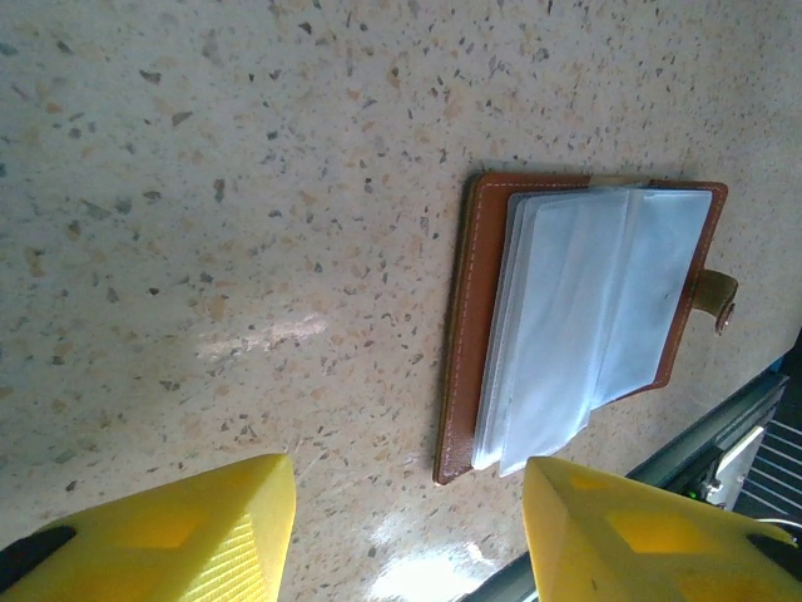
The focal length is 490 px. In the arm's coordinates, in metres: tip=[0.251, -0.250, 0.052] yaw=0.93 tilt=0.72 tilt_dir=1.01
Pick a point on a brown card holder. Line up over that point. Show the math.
Brown card holder: at (708, 291)
Spot straight below the gripper: (298, 385)
Gap right in the picture ≈ 0.201 m
Gap up in the picture ≈ -0.022 m (measured parallel to the ground, though from here the point appears above the landing spot)
Picture right, in the arm's axes = (cos(yaw), sin(yaw)) = (cos(0.93), sin(0.93)) = (0.598, 0.802)
Picture up, in the arm's axes = (-sin(yaw), cos(yaw)) = (-0.802, 0.598)
Move = gap right * picture right + gap up * picture up = 0.201 * (0.598, 0.802) + (-0.022) * (-0.802, 0.598) = (0.138, 0.148) m
New position = tip + move = (0.251, -0.250) + (0.138, 0.148) = (0.389, -0.102) m
Distance to move = sqrt(0.138^2 + 0.148^2) = 0.202 m
Already lined up (within 0.02 m)? 0.202 >= 0.02, so no
